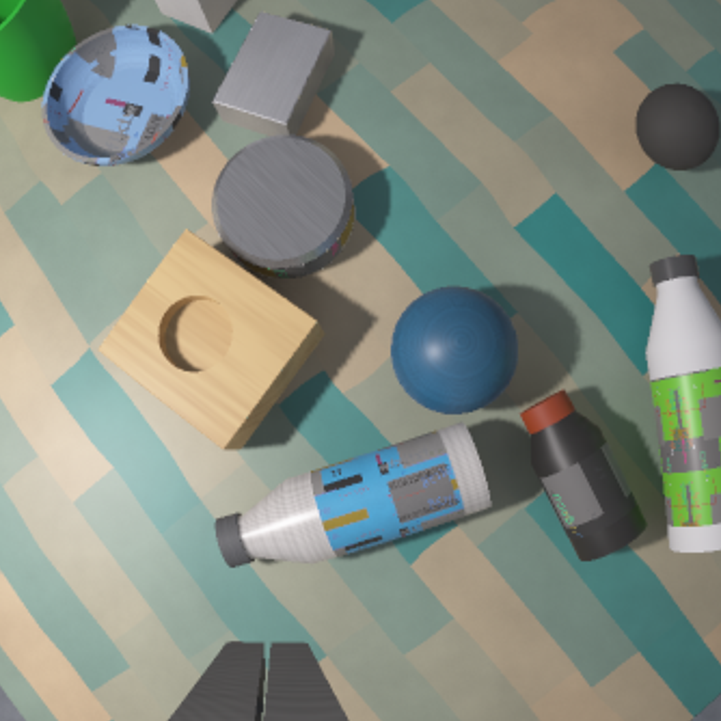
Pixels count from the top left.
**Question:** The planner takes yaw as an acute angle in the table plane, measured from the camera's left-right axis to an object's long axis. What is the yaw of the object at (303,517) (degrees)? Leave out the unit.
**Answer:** 18

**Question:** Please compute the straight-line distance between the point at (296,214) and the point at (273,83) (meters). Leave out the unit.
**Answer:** 0.093

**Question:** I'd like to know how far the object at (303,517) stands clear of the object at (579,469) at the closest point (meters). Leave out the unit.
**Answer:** 0.031

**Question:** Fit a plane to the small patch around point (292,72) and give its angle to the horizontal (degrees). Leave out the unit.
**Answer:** 0

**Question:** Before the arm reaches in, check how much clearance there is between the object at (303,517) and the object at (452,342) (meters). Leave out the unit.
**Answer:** 0.005

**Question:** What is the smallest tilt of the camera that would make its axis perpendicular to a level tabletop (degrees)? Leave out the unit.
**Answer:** 7

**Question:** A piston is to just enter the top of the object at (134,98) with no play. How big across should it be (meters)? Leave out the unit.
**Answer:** 0.098

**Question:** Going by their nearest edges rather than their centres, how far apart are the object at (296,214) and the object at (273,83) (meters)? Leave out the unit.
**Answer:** 0.007

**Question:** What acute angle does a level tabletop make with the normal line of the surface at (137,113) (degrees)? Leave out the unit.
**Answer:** 90

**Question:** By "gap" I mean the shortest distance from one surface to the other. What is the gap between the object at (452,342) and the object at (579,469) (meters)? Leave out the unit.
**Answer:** 0.018

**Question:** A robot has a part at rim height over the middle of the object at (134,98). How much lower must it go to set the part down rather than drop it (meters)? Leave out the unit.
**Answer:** 0.026

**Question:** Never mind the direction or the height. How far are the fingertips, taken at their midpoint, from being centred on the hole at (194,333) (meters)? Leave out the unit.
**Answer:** 0.128

